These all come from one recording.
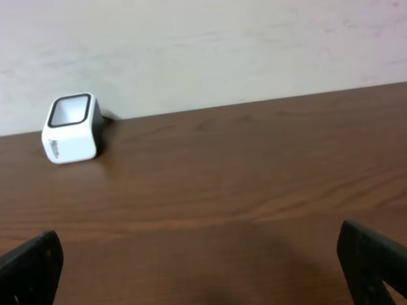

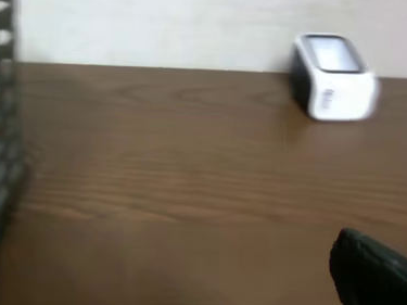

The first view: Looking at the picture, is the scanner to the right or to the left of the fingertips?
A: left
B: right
A
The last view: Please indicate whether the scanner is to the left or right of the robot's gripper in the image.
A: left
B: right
B
